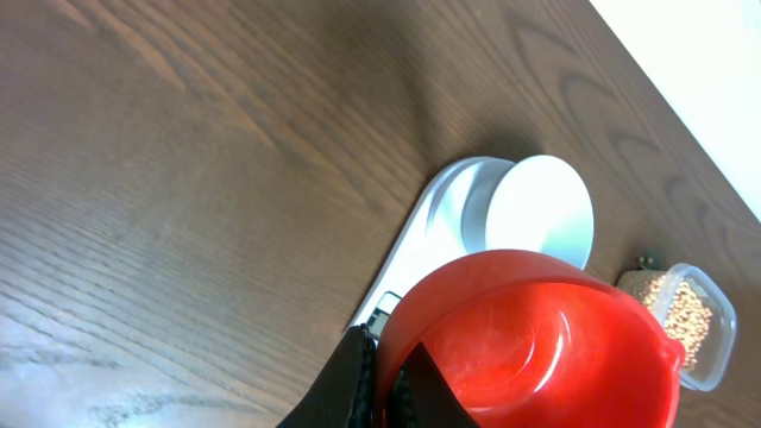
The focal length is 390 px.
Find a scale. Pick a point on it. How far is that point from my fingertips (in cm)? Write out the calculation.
Where the fingertips would meet: pixel (379, 351), depth ~ 9.5 cm
Scale: pixel (497, 203), depth ~ 28.8 cm
Forward = object depth - fingertip depth = 28.8 - 9.5 = 19.3 cm
Right of the fingertips ~ 8.6 cm
Down from the fingertips ~ -4.2 cm
Straight-line distance = sqrt(forward**2 + right**2 + down**2) = sqrt(19.3**2 + 8.6**2 + (-4.2)**2) = 21.5 cm
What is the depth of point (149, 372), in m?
0.266
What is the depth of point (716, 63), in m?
0.443
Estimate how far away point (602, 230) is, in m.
0.473
